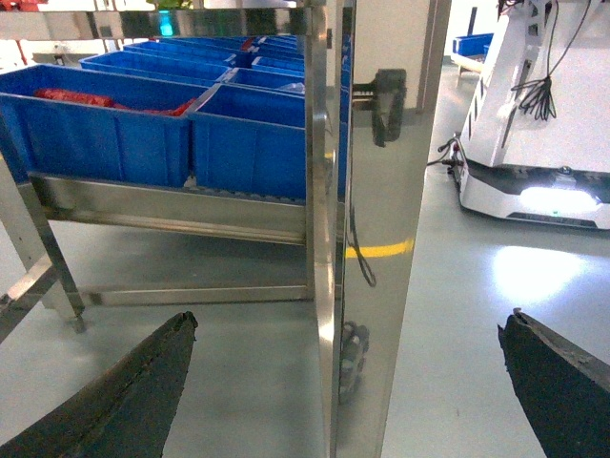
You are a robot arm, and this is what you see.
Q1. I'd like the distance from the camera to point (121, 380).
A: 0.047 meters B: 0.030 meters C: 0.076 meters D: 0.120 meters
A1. C

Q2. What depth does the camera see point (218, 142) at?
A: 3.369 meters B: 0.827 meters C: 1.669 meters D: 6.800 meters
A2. B

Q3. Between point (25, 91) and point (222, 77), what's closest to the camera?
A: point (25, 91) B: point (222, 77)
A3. A

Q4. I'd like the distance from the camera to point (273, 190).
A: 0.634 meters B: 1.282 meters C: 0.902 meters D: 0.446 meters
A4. C

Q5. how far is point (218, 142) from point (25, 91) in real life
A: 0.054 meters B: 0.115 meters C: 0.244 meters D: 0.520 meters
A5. D

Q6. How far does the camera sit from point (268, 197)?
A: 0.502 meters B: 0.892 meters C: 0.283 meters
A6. B

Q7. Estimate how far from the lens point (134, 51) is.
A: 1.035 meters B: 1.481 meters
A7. B

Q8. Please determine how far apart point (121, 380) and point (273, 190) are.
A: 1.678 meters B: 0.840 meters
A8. B

